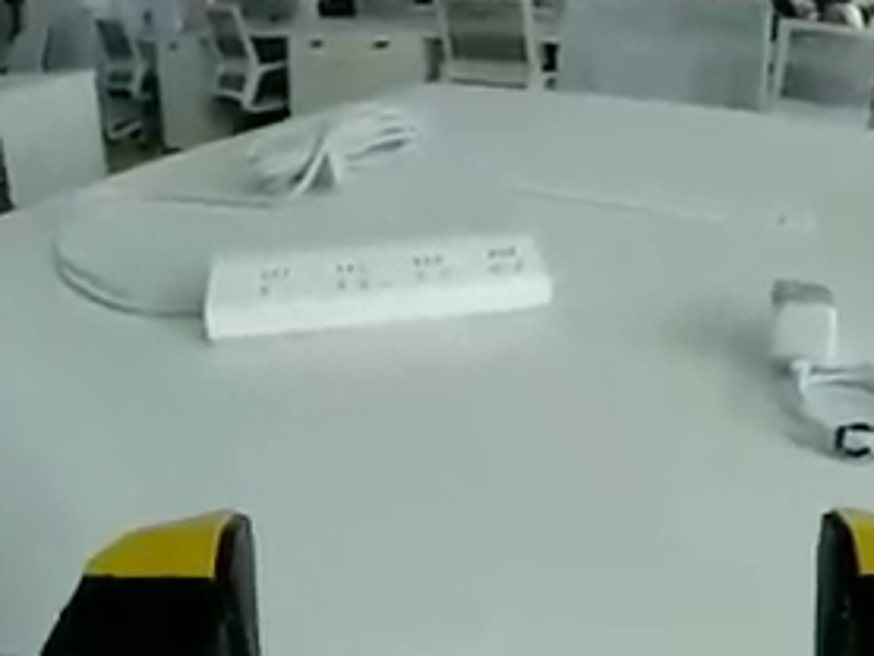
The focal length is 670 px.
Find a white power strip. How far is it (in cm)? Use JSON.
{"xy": [433, 275], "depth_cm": 38.0}
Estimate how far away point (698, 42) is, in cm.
130.0
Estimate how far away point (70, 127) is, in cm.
181.5
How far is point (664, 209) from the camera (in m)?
0.575
